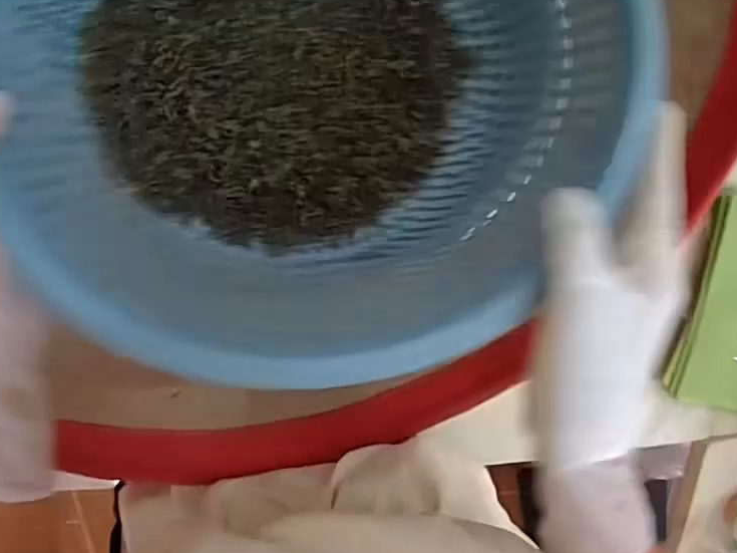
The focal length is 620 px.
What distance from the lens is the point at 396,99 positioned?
13.21 inches

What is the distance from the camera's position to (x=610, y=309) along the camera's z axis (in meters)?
0.235

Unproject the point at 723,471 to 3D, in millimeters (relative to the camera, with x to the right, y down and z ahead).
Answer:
(451, 229, 659)

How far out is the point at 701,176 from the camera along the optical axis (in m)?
0.389

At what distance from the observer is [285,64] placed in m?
0.328

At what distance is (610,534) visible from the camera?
0.257 meters

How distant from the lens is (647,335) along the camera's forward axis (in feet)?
0.783

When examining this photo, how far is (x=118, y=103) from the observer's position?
314mm

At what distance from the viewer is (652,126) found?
25.3cm

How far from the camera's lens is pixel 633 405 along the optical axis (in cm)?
23.9
